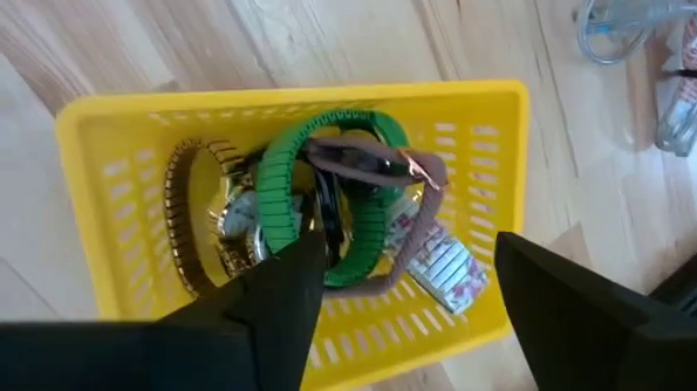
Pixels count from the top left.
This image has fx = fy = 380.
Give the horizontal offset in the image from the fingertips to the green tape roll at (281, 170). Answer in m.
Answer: 0.042 m to the left.
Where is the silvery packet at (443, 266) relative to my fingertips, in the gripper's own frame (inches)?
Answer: It's 0.7 in to the right, 1.3 in down and 1.6 in forward in the gripper's frame.
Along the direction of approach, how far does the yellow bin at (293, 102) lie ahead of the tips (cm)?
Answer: Something like 2.3 cm.
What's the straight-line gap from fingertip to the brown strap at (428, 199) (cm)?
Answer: Estimated at 2.9 cm.
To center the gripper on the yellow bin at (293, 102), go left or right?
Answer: For the yellow bin at (293, 102), it's left.
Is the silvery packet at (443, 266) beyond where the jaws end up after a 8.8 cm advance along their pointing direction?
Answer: no
